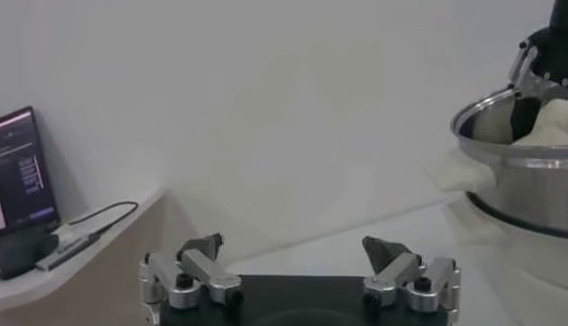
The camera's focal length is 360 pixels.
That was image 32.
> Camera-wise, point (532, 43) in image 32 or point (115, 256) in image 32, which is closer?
Point (532, 43) in image 32
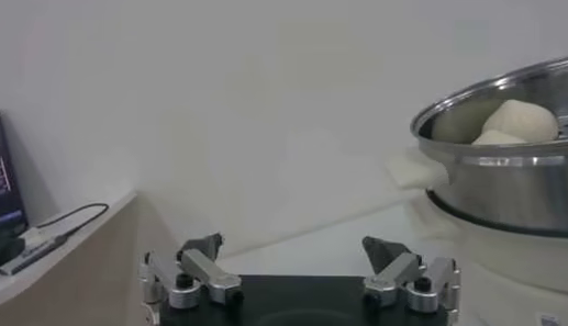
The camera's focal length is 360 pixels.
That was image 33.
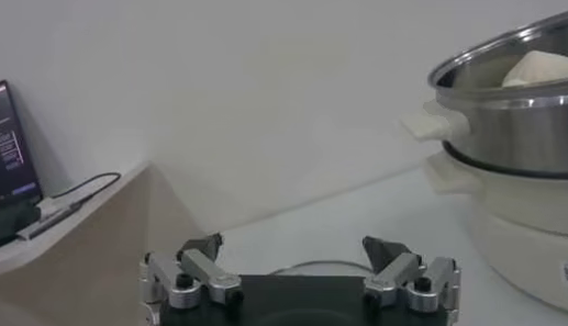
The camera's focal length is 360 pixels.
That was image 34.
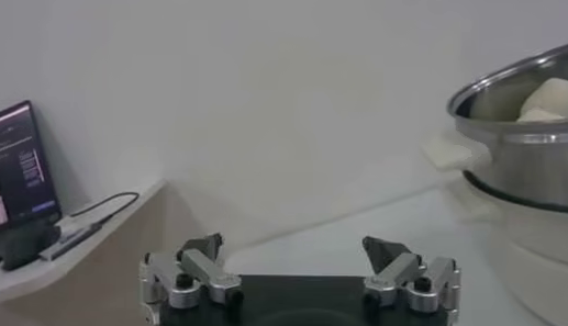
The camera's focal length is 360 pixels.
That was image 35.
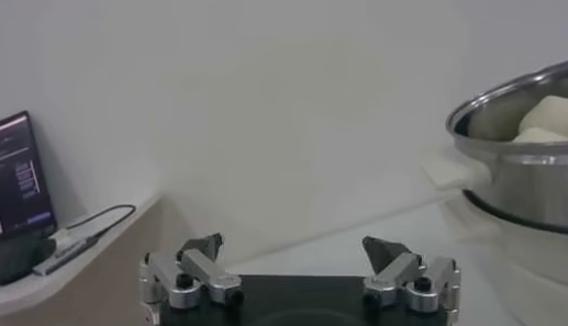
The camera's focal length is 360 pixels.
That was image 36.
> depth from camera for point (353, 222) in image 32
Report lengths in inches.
28 in
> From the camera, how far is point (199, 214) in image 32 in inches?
29 in
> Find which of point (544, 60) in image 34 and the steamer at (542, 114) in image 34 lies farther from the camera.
Point (544, 60) in image 34
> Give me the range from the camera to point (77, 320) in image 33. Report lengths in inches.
32 in
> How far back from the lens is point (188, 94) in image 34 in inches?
27 in
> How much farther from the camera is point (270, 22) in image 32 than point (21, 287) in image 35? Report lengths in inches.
8 in
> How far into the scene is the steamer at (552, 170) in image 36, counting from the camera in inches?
10 in
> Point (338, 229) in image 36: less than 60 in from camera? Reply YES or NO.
YES
